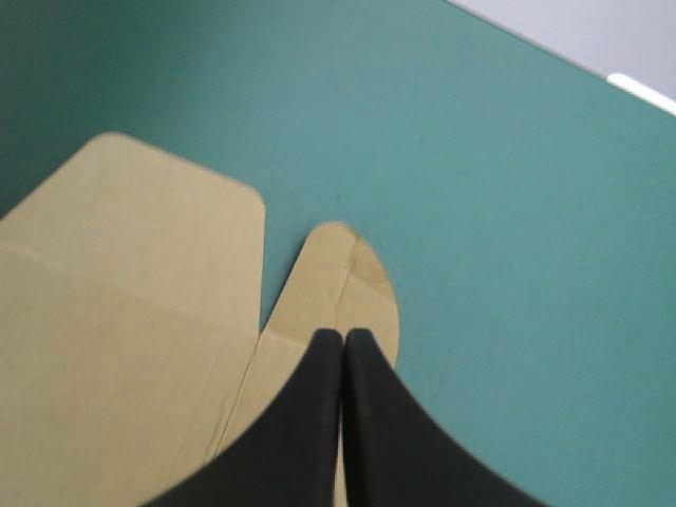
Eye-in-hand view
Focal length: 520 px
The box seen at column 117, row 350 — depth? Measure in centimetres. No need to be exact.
Around 34 cm.
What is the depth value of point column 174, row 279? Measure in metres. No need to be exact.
About 0.35 m.
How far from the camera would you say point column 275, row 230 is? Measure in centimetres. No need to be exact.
37 cm.
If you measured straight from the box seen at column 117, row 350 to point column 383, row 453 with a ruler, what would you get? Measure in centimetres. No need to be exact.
About 31 cm.
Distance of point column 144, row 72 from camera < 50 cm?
yes
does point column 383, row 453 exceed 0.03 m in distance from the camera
yes
